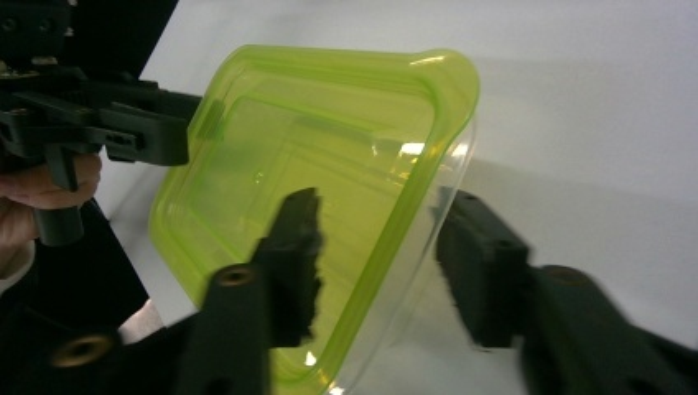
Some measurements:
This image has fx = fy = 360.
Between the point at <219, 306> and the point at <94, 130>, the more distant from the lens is the point at <94, 130>.
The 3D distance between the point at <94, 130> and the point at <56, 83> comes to 69 millimetres.
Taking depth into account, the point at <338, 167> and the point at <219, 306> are 111 millimetres apart.
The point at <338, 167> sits 166 millimetres from the camera.
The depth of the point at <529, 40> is 143 millimetres.
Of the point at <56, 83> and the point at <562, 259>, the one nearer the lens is the point at <562, 259>.
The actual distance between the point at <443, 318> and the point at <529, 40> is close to 115 millimetres.
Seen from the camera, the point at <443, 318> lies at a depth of 131 millimetres.
